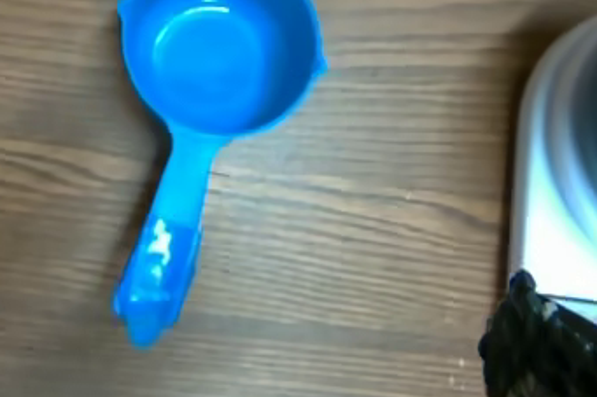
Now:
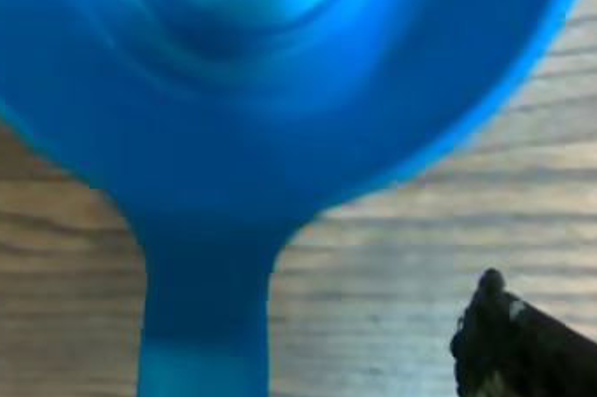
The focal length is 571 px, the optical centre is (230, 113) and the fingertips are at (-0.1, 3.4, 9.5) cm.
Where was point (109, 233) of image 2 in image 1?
[115, 181]
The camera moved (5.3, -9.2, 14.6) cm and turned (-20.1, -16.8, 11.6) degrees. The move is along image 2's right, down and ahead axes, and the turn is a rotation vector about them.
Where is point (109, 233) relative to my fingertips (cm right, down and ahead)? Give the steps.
Match in image 1: (115, 181)
Lens distortion: small
Without the rotation = (115, 181) rotated by (20.1, 16.8, -11.6) degrees = (280, -17)
Shift in y = -17 - 233 = -250 px
Pixels from centre = -17 - 113 = -130 px
Depth = (focal length * move down - pixels from centre * move ahead) / shift = (571 * (-9.2) - (-130) * 14.6) / (-250) = (-5253.2 - (-1898)) / (-250) = -3355.2 / (-250) = 13.4 cm
Right of the camera = (x - centre x) * depth / focal length = (109 - 230) * 13.4 / 571 = -2.8 cm
Down from the camera = (y - centre y) * depth / focal length = (233 - 113) * 13.4 / 571 = 2.8 cm
Offset = (right, down, depth) - fingertips = (-2.8, 2.8, 13.4) - (-0.1, 3.4, 9.5) = (-2.7, -0.6, 3.9) cm
Between the fingers? no
